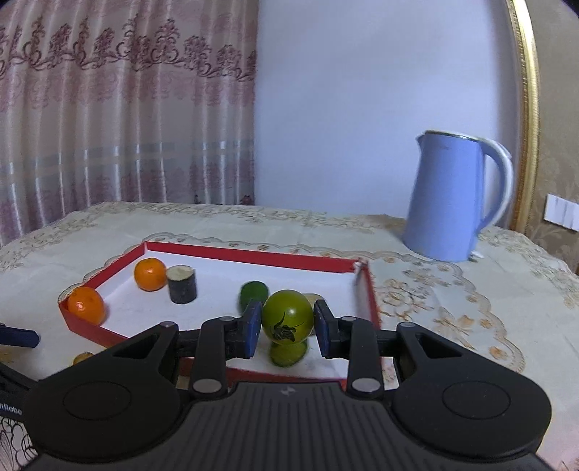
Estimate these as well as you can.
point (x=284, y=308)/the red tray near (x=253, y=255) farther from lens	the red tray near (x=253, y=255)
point (x=187, y=254) camera distance	36cm
distance camera to point (x=459, y=78)	72cm
the red tray near (x=253, y=255) distance from point (x=187, y=254)	10cm
point (x=448, y=236) camera range	42cm
